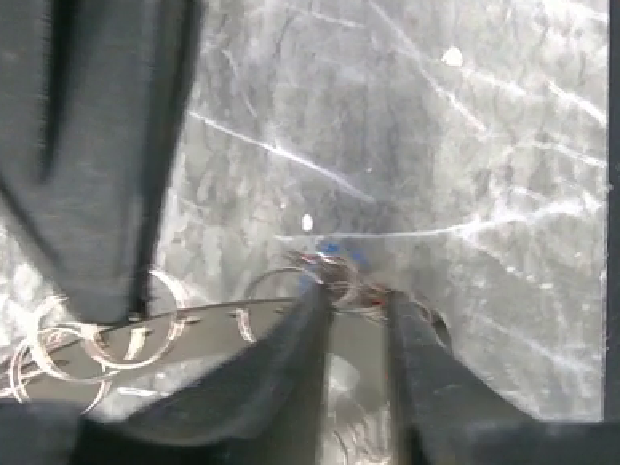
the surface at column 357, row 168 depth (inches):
12
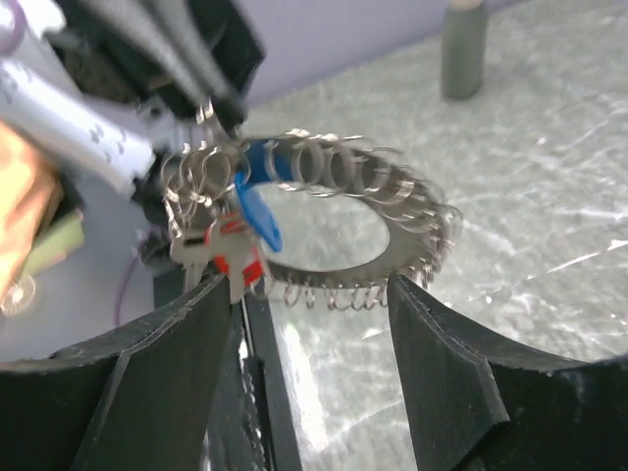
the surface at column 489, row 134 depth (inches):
22
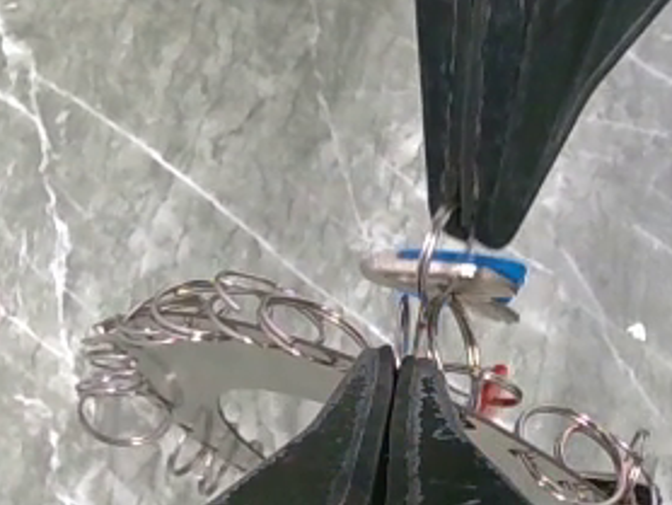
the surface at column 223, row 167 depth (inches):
19
